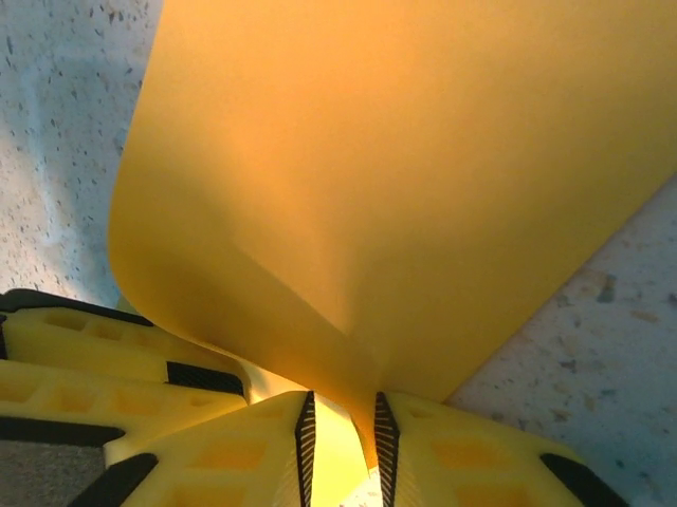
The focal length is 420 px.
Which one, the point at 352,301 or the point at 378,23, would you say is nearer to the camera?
the point at 378,23

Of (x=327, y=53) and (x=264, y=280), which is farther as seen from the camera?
(x=264, y=280)

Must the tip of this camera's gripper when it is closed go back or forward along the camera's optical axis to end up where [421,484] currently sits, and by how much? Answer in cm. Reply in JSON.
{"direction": "back", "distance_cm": 3.7}

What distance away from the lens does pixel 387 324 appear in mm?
86

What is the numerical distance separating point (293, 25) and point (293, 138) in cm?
2.1

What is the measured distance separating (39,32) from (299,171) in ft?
0.345

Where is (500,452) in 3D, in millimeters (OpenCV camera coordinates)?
(25, 31, 64)

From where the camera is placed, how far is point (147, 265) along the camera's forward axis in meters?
0.122

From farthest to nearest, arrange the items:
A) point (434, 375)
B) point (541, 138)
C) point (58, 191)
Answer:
point (58, 191), point (434, 375), point (541, 138)

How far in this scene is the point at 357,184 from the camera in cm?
8.0

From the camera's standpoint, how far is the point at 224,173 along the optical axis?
0.324 ft

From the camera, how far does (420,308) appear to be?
0.264 feet

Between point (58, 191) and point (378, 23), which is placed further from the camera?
point (58, 191)

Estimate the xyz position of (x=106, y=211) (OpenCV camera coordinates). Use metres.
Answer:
(-0.077, -0.015, 0.136)

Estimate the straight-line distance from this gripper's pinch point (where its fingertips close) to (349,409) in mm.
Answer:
7

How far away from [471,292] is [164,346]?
90 millimetres

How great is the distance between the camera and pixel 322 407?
105 millimetres

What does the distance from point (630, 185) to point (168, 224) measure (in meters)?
0.105

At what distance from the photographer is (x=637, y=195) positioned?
56 millimetres

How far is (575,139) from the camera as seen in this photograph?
0.190 ft

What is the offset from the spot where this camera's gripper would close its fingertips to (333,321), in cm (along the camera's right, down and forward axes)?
(-0.3, -2.0, 0.2)

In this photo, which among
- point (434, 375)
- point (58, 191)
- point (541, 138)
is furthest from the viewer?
point (58, 191)

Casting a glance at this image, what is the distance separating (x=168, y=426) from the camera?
0.085 meters

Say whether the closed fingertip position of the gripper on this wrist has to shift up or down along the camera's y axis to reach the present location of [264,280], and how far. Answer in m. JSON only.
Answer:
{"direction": "up", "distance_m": 0.029}

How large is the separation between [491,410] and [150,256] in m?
0.099

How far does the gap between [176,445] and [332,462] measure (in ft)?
0.183

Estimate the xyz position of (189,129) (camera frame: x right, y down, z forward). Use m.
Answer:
(-0.037, -0.031, 0.101)
